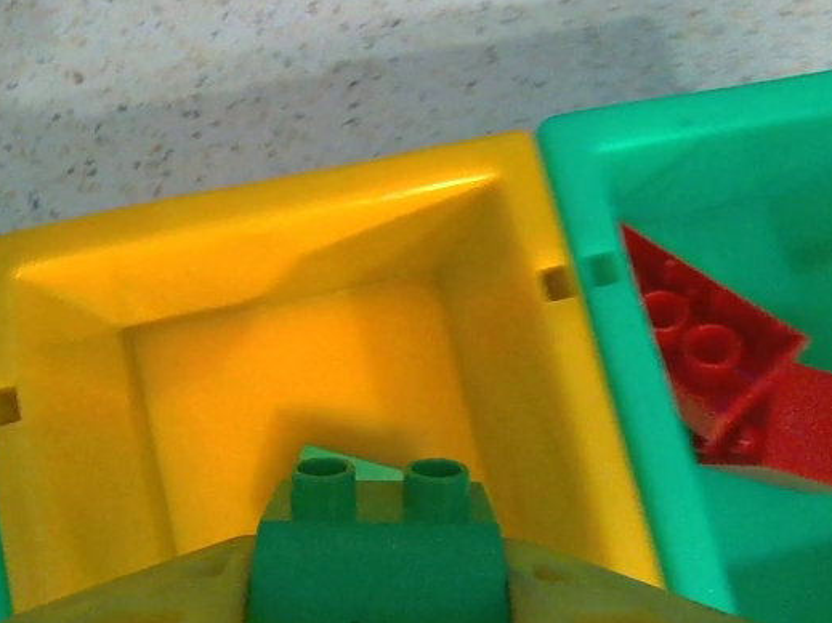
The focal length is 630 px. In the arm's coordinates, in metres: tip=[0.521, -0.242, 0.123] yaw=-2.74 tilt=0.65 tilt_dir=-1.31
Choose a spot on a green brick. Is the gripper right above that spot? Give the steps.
Green brick: pixel (375, 599)
Where the gripper would land: (377, 572)
Gap right in the image ≈ -0.002 m
Gap up in the image ≈ 0.001 m
Image right, in the arm's axes = (cos(yaw), sin(yaw)) = (cos(-2.74), sin(-2.74)) = (-0.920, -0.391)
Image up, in the arm's axes = (-sin(yaw), cos(yaw)) = (0.391, -0.920)
Move = gap right * image right + gap up * image up = -0.002 * (-0.920, -0.391) + 0.001 * (0.391, -0.920) = (0.002, 0.000) m
Goal = tip + move = (0.521, -0.242) + (0.002, 0.000) = (0.523, -0.242) m
Length of the move = sqrt(0.002^2 + 0.000^2) = 0.002 m
Lined up (within 0.02 m)? 0.002 < 0.02, so yes
